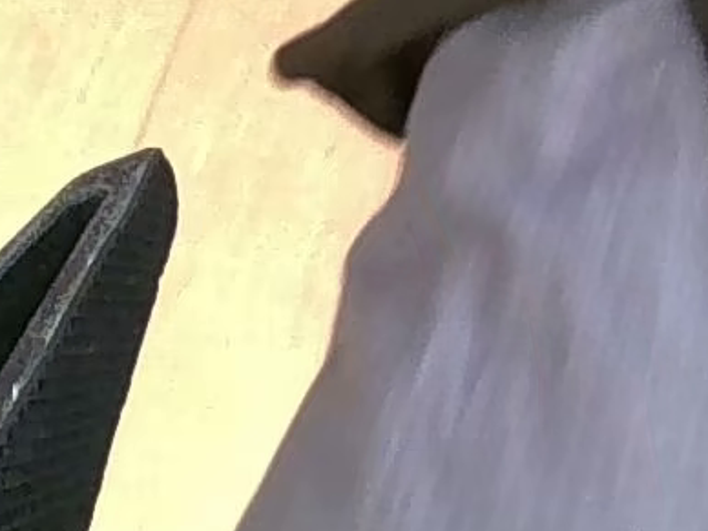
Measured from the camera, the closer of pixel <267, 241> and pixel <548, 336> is pixel <548, 336>.
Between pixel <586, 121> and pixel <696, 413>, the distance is 8.1 centimeters.
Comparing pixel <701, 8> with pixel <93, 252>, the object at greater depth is pixel <701, 8>.
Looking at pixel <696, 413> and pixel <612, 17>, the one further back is pixel <612, 17>.
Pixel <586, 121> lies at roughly 29.8 centimeters from the camera.
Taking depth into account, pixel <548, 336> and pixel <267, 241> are 64.5 centimeters apart.
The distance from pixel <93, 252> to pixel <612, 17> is 22.7 centimeters.
